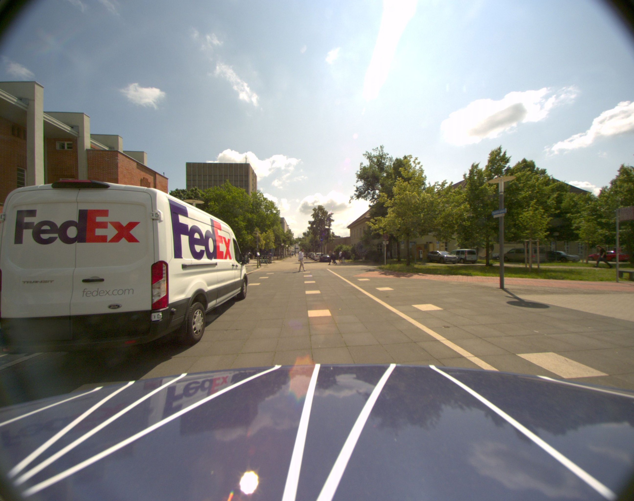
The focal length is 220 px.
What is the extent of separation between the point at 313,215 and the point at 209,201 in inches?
1227

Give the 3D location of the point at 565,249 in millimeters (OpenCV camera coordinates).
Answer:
(49952, -760, 44895)

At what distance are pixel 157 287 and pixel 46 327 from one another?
118cm

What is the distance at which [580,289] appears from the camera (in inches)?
334

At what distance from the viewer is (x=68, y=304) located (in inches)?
106

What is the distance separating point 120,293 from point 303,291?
270 inches

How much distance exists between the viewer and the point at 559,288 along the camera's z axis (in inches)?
338

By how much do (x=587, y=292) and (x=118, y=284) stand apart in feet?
43.3

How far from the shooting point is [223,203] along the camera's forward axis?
50117mm

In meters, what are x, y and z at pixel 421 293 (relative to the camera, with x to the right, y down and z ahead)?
(3.77, 1.48, 8.15)

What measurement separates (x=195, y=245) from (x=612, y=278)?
56.9 ft

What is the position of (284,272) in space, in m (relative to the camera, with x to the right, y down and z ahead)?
(-2.89, 1.63, 18.93)

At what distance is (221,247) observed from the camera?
545 cm

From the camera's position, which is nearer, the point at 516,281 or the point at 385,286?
the point at 385,286

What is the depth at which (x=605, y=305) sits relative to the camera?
19.8 feet

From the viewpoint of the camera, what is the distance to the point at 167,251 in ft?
10.5

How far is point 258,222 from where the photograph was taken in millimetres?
56726

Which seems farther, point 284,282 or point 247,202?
point 247,202

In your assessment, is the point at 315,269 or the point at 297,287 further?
the point at 315,269

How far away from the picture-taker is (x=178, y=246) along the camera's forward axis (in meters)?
3.53

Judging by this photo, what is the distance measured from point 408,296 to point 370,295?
4.20 ft

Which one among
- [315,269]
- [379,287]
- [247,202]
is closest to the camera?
[379,287]

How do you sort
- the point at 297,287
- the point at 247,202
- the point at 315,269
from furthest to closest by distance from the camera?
the point at 247,202
the point at 315,269
the point at 297,287
